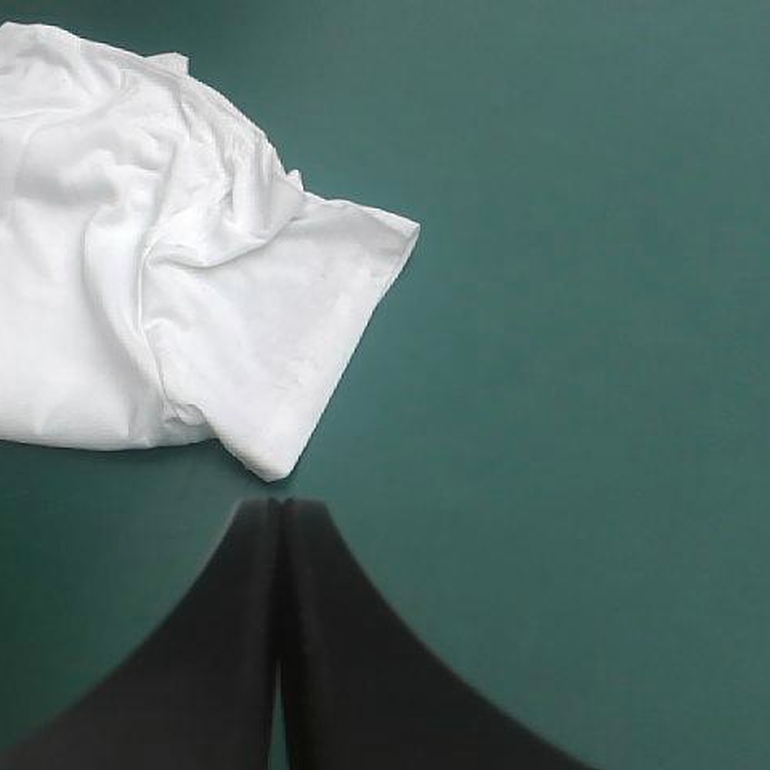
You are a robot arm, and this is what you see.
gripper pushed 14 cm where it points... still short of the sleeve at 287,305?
Yes.
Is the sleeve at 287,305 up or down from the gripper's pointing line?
Down.
